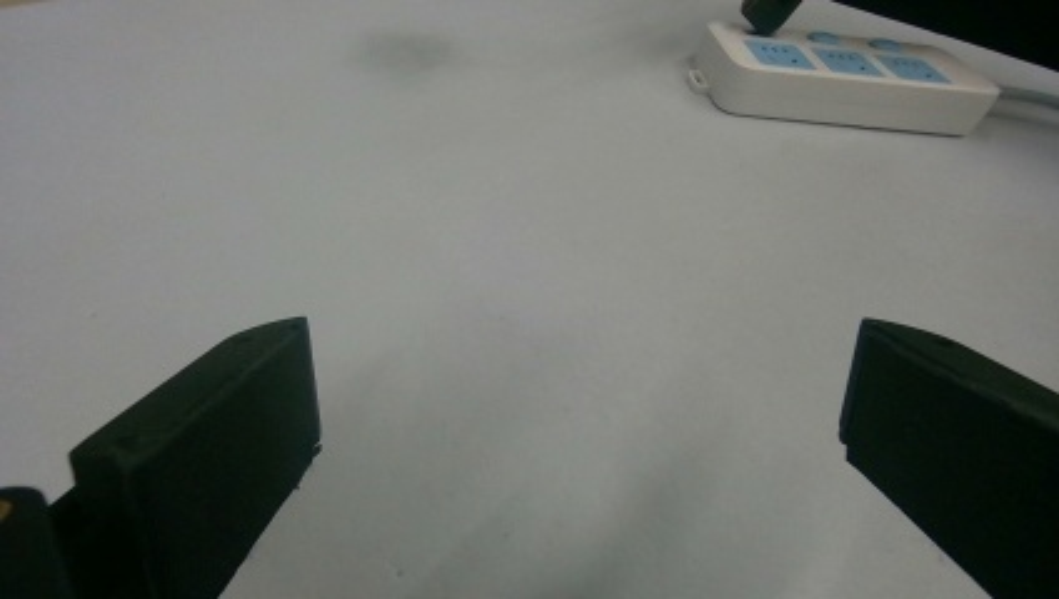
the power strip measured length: 6.9 inches
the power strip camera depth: 11.8 inches
